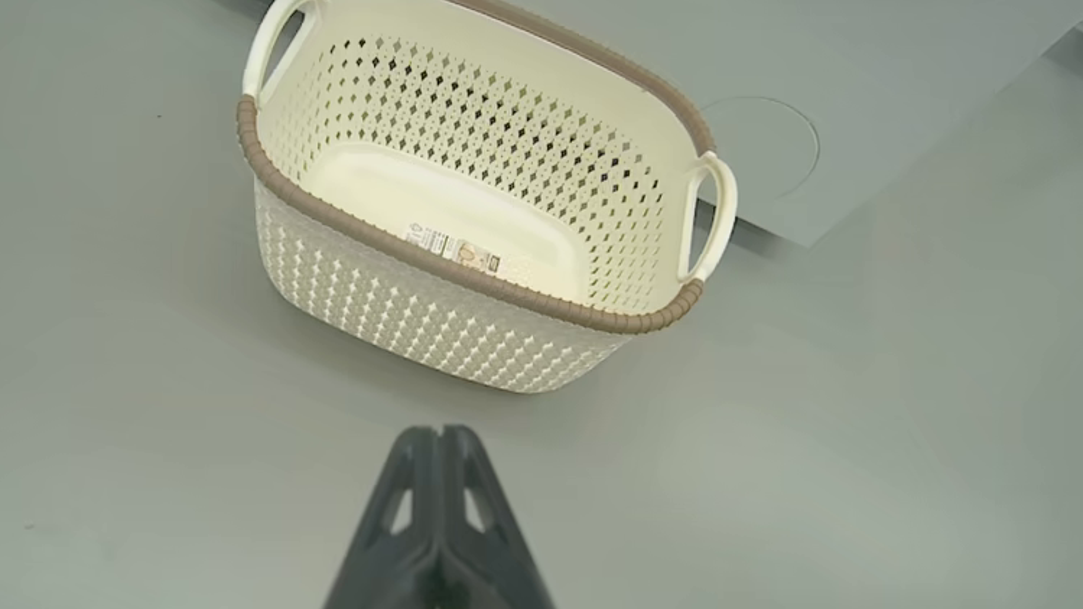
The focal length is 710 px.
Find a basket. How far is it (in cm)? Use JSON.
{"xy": [442, 309], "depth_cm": 41.1}
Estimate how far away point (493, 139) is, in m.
0.55
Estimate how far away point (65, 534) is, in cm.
40.2
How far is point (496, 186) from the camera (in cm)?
57.9
